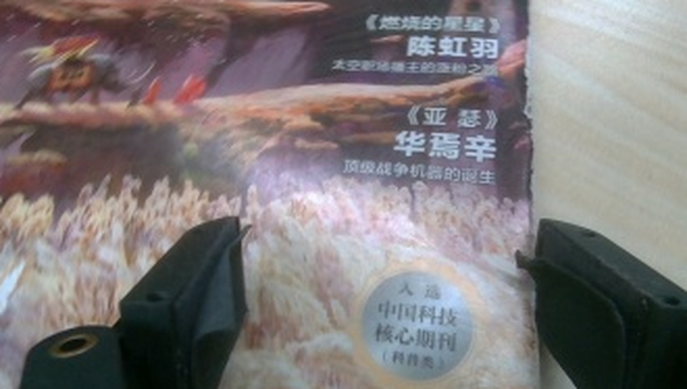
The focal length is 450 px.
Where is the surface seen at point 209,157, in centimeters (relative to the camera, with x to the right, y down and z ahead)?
(-3.2, -0.9, 10.9)

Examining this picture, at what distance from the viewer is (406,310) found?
0.287ft

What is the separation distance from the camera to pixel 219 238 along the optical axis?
85mm

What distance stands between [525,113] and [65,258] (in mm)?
119

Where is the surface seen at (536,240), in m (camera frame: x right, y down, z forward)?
(0.039, 0.009, 0.092)

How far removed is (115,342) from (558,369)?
78 millimetres

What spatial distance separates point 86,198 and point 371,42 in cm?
8.2

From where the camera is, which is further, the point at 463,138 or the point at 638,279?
the point at 463,138

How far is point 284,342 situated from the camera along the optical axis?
8.7cm

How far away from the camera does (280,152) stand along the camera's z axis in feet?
0.35

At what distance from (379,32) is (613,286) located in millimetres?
89

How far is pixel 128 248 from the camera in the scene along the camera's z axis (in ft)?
0.32

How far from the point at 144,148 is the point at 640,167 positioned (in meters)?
0.13

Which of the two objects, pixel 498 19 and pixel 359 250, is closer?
pixel 359 250

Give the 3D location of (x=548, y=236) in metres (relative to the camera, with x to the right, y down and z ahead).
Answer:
(0.040, 0.008, 0.087)

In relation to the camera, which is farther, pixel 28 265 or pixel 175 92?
pixel 175 92

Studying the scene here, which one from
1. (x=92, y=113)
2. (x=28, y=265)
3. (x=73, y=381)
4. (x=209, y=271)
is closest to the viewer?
(x=73, y=381)

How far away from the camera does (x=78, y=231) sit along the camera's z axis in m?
0.10

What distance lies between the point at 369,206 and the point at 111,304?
0.06m

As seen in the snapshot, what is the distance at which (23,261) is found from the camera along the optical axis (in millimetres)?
99

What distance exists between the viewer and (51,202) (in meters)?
0.11

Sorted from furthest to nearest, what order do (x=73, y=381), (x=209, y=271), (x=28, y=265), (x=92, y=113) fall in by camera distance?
(x=92, y=113) > (x=28, y=265) > (x=209, y=271) > (x=73, y=381)

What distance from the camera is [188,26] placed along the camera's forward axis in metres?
0.14
